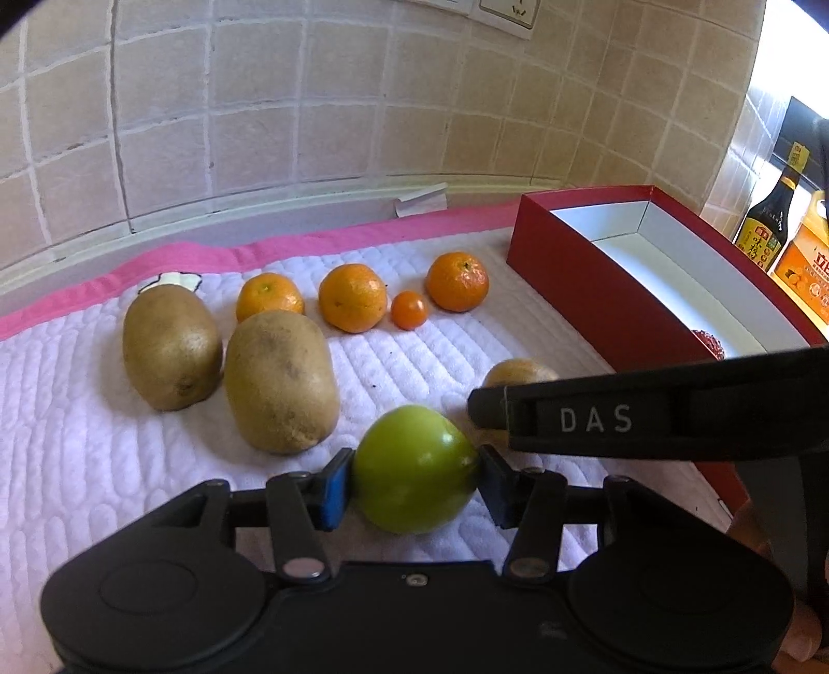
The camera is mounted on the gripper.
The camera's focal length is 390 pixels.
Does the tiny orange fruit near [410, 310] miss out on being the more distant of it and the green apple from the lens? no
If every pixel's x were replaced by width minus x, which side would the white towel near [104, 467] land on, left or right? right
If y increases upward from the bottom of the image, is the y of the tiny orange fruit near [410, 310] minus the y of the green apple negative or positive? positive
Assuming identical actual sizes, which would cover fewer pixels: the tiny orange fruit near [410, 310] or the green apple? the tiny orange fruit
If a horizontal line sweeps down the photo from its top edge, which would it touch first, the tiny orange fruit near [410, 310] or the green apple? the tiny orange fruit
